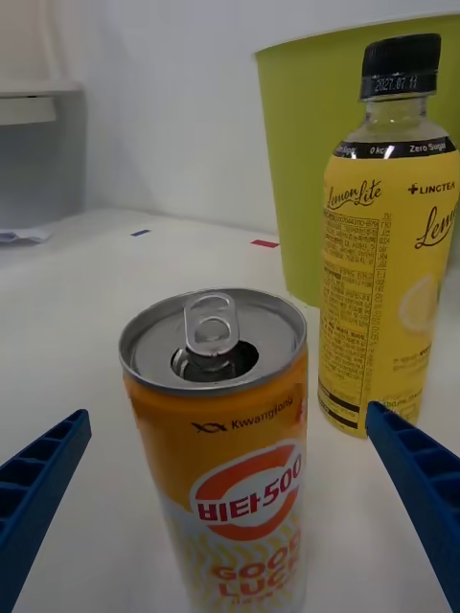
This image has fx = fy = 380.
Checking: how far is point (x=394, y=495) from my camera right now?
[A] 20cm
[B] 41cm
Answer:
[A]
Next, the distance between point (x=253, y=90) and point (x=236, y=160).
[A] 16cm
[B] 10cm
Answer:
[B]
Compute the depth difference, point (x=236, y=160) minus point (x=365, y=477).
[A] 38cm
[B] 61cm
[C] 24cm
Answer:
[A]
Does point (x=253, y=90) sit beyond the 33cm mark from the camera?
[A] No
[B] Yes
Answer:
[B]
